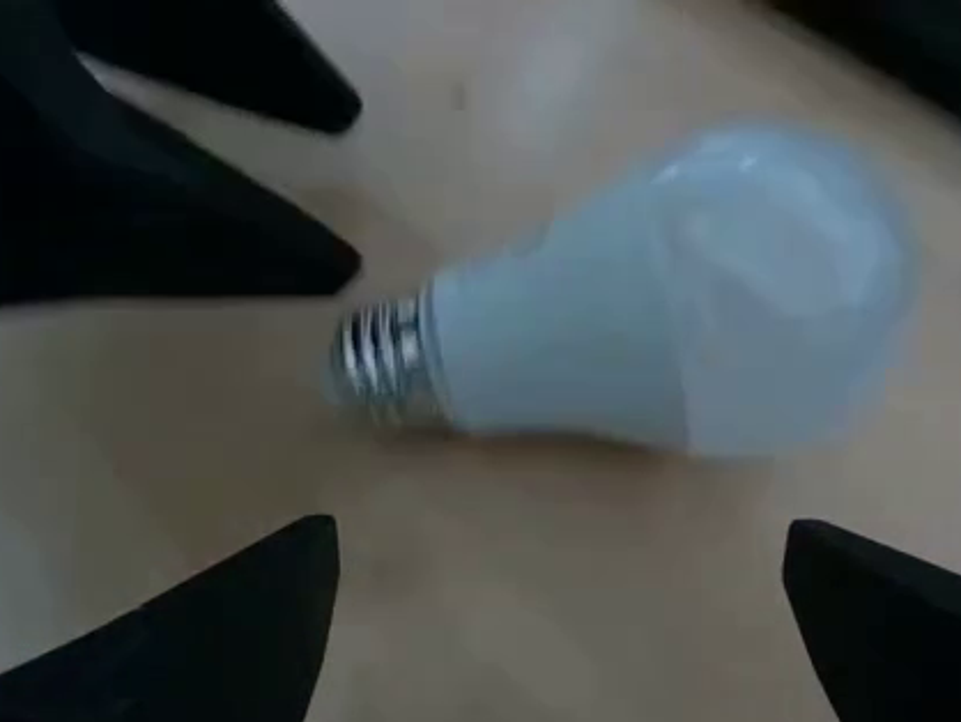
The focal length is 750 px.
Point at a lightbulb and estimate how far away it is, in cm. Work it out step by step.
Position in the image: (681, 325)
Edges: (572, 215), (692, 451)
Size in the image = sqrt((692 - 572)**2 + (451 - 215)**2) = 265 px
Physical size ~ 4.3 cm
Depth = focal length * physical size / size in the image = 750 * 4.3 / 265 = 12.2 cm
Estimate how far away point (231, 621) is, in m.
0.075
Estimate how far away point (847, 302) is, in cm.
10.3
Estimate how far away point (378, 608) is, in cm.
13.8
